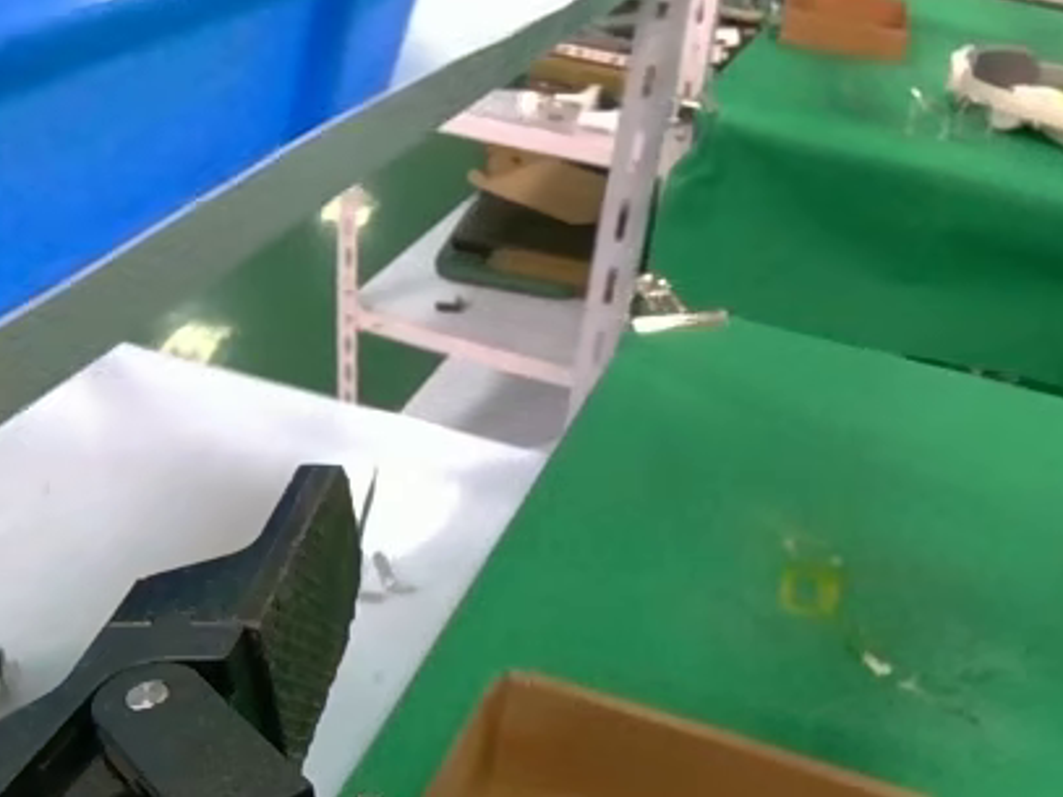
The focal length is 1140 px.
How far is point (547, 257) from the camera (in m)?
1.928
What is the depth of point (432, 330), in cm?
172.9
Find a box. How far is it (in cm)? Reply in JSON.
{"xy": [844, 19], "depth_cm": 159.4}
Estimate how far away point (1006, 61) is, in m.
1.480
